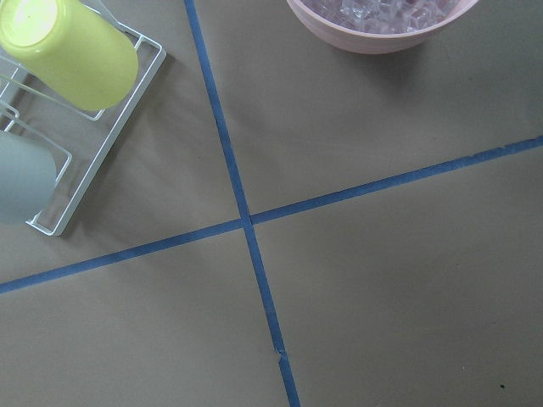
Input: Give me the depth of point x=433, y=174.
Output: 15.4 inches
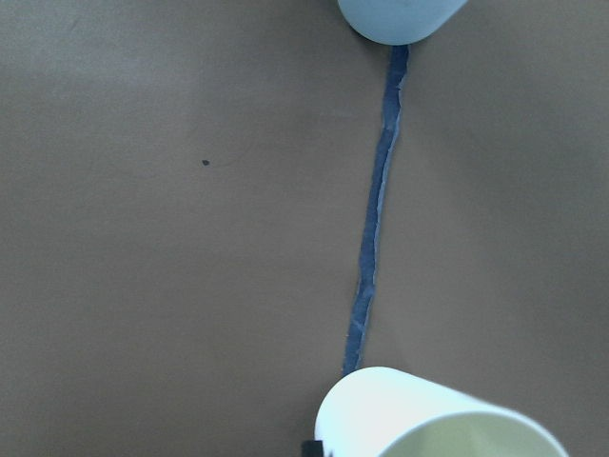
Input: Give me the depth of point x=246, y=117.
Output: 8.4 inches
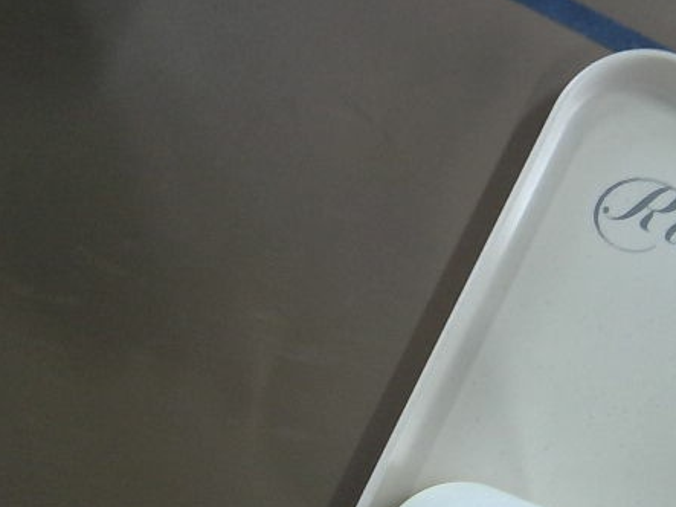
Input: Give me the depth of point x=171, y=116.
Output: 9.4 inches
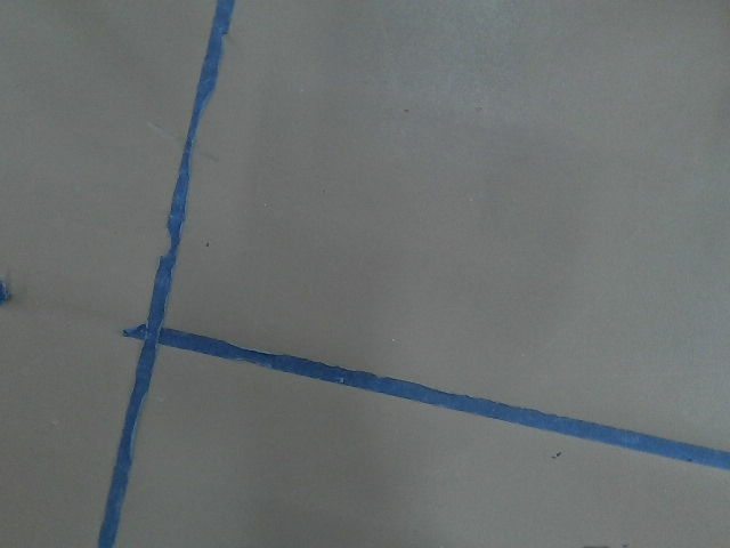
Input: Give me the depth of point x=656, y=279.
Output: 11.8 inches
